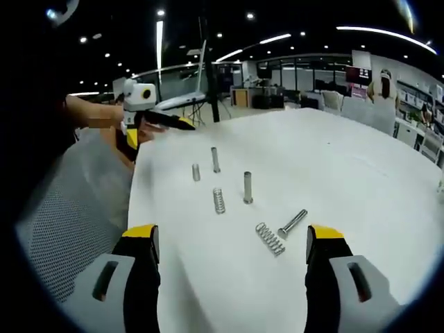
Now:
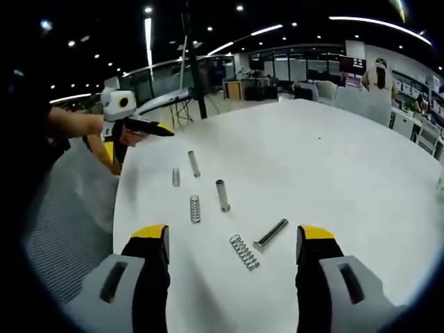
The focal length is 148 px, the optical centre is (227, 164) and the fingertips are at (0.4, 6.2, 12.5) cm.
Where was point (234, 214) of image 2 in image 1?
[257, 205]
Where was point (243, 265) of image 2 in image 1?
[270, 251]
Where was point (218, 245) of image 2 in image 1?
[243, 234]
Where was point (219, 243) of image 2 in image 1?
[244, 232]
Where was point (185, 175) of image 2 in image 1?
[205, 170]
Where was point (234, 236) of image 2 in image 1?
[260, 224]
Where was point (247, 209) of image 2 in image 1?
[269, 201]
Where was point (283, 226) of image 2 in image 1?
[304, 216]
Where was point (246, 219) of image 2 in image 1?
[269, 209]
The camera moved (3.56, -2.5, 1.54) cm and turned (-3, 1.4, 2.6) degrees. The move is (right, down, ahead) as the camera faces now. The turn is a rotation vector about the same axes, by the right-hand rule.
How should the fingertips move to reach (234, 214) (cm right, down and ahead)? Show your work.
Match in image 1: (257, 205)
Lens distortion: small
With the camera's turn undone = (257, 205) rotated by (3, -1.4, -2.6) degrees = (255, 195)
Disparity in x = 255 - 234 = 21 px
Pixels from centre = 255 - 227 = 28 px
Depth = (focal length × move right - pixels from centre × move ahead) / disparity = (148 × 3.56 - 28 × 1.54) / 21 = (526.88 - 43.12) / 21 = 483.76 / 21 = 23.0 cm
Right of the camera ≈ 1.1 cm
Down from the camera ≈ 8.1 cm
From the fingertips = (right, down, depth) - fingertips = (1.1, 8.1, 23.0) - (0.4, 6.2, 12.5) = (0.7, 1.9, 10.5) cm
Would closing now pinch that exact spot? no
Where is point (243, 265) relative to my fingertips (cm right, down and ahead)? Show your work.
Match in image 1: (270, 251)
Lens distortion: too large to triangulate
Estimated depth ≈ 15.1 cm
Right of the camera ≈ 2.0 cm
Down from the camera ≈ 12.5 cm
From the fingertips = (right, down, depth) - fingertips = (2.0, 12.5, 15.1) - (0.4, 6.2, 12.5) = (1.6, 6.3, 2.6) cm
Would closing now pinch that exact spot? no
